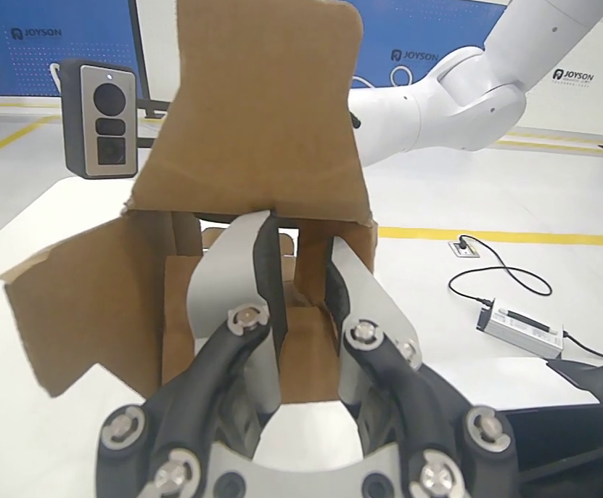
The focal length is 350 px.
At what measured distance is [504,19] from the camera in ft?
1.282

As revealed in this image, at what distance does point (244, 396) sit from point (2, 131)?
3.400 meters

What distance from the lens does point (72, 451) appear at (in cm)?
29.1

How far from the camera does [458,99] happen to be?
41.8 cm

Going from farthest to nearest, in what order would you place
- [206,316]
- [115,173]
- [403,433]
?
1. [115,173]
2. [206,316]
3. [403,433]

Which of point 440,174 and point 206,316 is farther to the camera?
point 440,174

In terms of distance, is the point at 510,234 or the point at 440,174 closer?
the point at 510,234

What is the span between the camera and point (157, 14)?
2493mm

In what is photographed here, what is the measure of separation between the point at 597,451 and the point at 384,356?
2.688 feet

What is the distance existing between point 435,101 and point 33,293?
0.431m

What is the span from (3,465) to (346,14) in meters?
0.400

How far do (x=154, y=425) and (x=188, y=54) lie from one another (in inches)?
3.68

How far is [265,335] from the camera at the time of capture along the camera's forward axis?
88 mm

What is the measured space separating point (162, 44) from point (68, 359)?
314.9cm

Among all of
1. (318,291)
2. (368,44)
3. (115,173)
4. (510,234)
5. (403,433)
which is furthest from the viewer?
(368,44)

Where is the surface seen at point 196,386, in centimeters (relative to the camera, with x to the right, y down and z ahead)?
(-2.2, 2.9, 7.4)

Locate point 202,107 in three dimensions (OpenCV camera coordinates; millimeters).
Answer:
(-29, -42, 102)

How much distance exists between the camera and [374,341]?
0.275 ft

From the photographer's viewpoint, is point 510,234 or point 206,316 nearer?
point 206,316

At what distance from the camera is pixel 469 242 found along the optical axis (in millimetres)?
1733

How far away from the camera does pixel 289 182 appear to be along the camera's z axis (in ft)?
0.375

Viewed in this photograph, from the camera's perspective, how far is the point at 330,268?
11.5cm

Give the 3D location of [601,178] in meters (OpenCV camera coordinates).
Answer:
(2.338, -0.545, 2.548)
